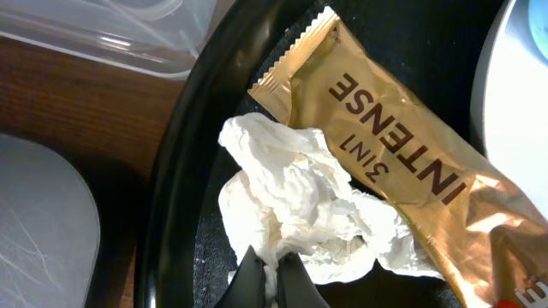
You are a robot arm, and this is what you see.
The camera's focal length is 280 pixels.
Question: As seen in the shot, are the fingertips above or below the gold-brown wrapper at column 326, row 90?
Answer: In the shot, the fingertips are below the gold-brown wrapper at column 326, row 90.

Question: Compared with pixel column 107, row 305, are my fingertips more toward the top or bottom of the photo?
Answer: The fingertips are closer to the top edge than pixel column 107, row 305.

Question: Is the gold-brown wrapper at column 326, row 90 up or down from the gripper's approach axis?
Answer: You'd move up.

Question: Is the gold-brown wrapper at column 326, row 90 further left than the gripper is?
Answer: no

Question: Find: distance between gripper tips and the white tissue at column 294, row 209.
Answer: Distance is 2 centimeters.

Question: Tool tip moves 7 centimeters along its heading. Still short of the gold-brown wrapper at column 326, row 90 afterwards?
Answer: no

